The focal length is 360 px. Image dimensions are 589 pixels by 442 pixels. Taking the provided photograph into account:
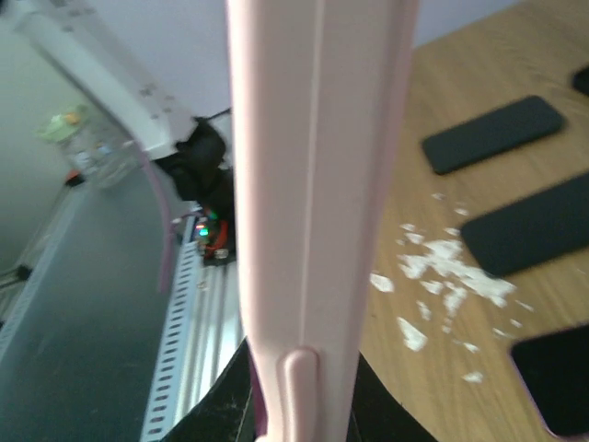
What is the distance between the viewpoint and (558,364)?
0.876ft

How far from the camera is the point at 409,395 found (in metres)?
0.300

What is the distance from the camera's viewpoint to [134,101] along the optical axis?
386 mm

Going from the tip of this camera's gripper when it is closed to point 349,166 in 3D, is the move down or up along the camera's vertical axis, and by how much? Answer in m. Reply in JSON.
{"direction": "up", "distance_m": 0.040}

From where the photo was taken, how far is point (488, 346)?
0.298 meters

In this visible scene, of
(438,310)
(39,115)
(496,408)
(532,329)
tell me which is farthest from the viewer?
(39,115)

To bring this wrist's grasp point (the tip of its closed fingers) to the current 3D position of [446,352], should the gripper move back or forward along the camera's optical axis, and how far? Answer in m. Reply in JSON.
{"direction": "forward", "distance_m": 0.213}

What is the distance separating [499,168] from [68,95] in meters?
0.828

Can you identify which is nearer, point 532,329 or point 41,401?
point 532,329

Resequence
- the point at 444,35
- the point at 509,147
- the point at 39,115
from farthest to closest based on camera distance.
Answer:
the point at 39,115, the point at 444,35, the point at 509,147

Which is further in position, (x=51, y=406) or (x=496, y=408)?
(x=51, y=406)

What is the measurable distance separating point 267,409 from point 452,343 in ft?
0.962

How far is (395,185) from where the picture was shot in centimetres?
45.0

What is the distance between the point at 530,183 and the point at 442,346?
0.200 m

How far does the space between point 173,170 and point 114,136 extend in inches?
16.44

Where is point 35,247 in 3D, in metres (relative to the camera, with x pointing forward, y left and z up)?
(0.771, 0.564, -0.054)

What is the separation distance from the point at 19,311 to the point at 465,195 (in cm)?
74.7

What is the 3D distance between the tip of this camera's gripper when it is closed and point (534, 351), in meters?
0.270

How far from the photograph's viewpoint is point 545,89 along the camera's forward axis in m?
0.444

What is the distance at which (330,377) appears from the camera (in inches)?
2.37

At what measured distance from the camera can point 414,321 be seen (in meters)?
0.336

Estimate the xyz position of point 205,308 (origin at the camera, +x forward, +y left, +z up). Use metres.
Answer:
(0.458, 0.115, -0.109)

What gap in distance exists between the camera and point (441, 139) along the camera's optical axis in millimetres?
457

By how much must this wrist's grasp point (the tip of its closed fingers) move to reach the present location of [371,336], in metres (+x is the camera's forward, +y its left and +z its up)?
(0.249, -0.072, -0.077)

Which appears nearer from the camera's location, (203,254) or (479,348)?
(479,348)

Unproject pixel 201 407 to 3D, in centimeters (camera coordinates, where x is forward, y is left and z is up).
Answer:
(5.9, 1.6, -3.1)

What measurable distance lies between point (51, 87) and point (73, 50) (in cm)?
51.2
